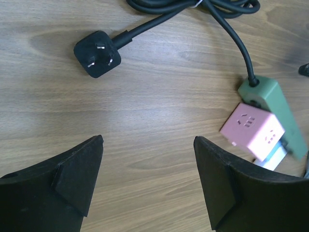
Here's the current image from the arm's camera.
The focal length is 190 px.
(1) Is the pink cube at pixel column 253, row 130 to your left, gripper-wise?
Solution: no
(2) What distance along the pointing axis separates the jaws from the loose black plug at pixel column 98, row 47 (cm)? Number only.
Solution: 7
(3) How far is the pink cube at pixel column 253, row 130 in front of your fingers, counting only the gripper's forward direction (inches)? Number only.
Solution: 3
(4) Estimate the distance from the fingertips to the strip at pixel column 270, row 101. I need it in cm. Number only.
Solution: 20
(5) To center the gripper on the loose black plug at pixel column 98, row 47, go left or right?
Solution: left
